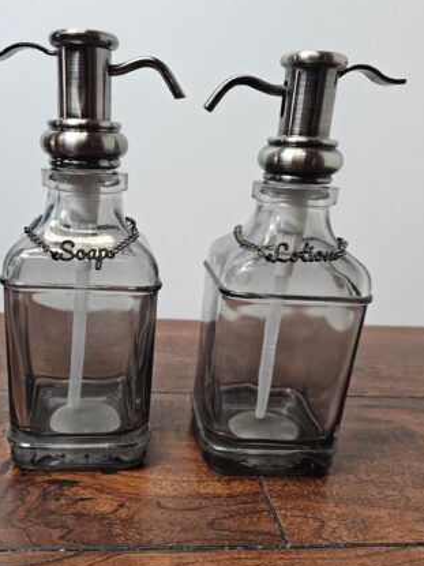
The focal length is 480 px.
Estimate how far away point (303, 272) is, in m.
0.227
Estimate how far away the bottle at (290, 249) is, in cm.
26.6
